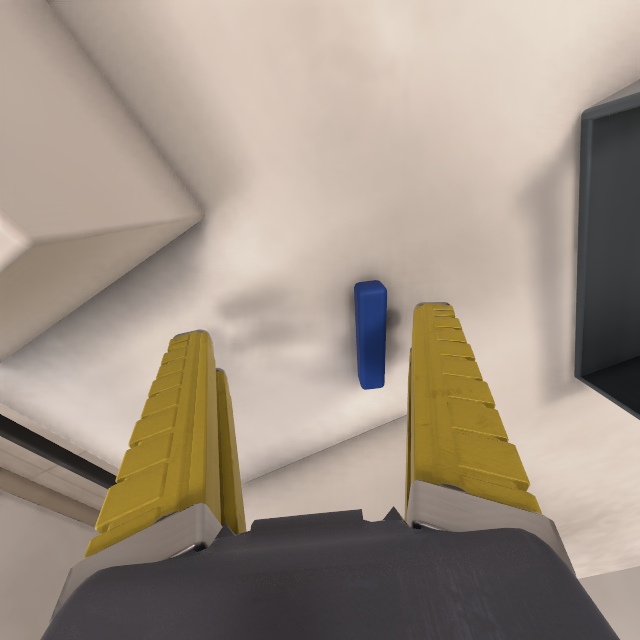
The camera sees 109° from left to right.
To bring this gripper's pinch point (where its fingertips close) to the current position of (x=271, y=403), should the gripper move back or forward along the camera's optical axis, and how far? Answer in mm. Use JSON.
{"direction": "forward", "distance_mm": 69}

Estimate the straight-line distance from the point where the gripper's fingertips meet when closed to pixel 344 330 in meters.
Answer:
0.043

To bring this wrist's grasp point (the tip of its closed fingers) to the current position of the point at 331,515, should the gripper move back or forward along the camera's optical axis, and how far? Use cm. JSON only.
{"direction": "back", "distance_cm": 9.7}

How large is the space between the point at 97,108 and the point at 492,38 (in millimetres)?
181

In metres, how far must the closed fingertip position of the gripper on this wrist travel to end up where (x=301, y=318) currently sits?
0.035

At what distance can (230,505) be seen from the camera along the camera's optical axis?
79 mm

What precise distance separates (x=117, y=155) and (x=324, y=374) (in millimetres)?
181

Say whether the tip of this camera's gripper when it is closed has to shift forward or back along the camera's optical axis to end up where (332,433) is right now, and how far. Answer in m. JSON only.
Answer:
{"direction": "forward", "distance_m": 0.095}

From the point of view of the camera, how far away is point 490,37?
108mm

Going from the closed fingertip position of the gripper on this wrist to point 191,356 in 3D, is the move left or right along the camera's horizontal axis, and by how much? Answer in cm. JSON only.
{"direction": "left", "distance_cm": 5.9}

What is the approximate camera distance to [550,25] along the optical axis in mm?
107

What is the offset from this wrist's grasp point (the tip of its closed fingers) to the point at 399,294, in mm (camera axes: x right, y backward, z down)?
(63, -22, -35)

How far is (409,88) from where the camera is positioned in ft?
0.377

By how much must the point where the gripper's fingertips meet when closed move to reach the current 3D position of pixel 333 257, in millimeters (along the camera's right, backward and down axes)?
(13, -7, -59)

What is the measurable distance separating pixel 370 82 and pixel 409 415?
164mm

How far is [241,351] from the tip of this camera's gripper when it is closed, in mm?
73

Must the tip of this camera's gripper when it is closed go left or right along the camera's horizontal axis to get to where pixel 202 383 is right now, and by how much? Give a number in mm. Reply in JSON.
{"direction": "left", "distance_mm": 45}

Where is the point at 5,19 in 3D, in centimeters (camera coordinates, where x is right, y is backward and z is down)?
(-10.0, -7.2, -9.6)

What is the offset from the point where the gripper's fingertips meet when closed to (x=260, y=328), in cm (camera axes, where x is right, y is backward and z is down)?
(-4.3, -3.0, -0.9)

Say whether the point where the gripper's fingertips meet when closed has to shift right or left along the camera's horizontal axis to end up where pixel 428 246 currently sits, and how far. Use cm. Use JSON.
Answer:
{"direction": "right", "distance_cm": 7.7}
